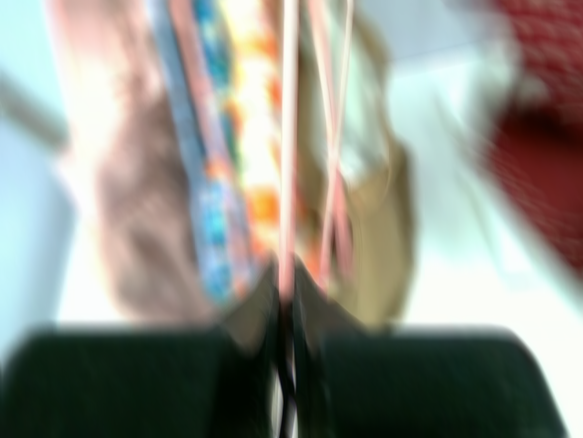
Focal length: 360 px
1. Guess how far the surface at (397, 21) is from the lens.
Roughly 23 inches
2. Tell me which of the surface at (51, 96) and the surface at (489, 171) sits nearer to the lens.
The surface at (489, 171)
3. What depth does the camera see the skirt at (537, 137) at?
Roughly 20 inches
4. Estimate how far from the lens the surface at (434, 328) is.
Roughly 19 inches
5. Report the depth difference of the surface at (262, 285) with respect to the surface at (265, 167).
Roughly -6 inches
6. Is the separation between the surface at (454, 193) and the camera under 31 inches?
Yes
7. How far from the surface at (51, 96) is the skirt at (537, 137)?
Roughly 33 inches
